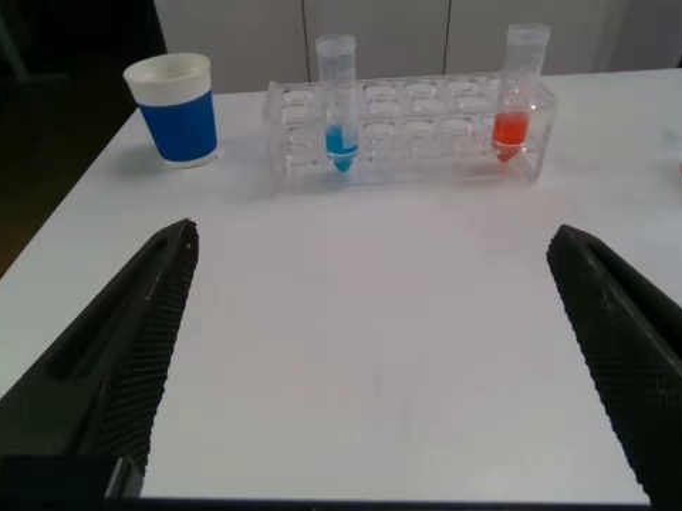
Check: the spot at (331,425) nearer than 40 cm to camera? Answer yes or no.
yes

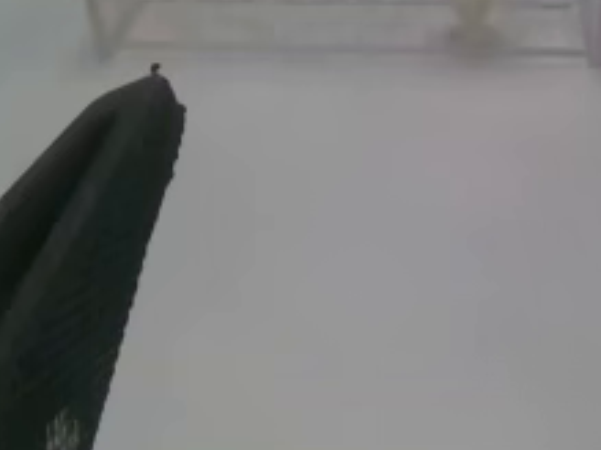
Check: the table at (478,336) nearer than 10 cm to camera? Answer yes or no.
no

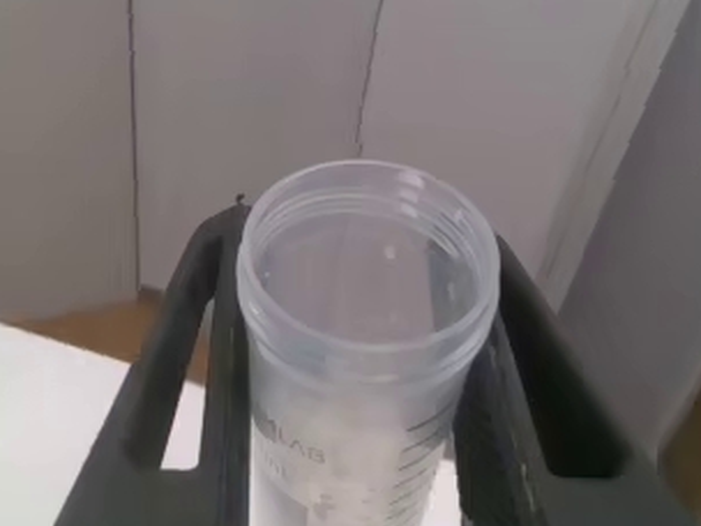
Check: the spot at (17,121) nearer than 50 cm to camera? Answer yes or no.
no

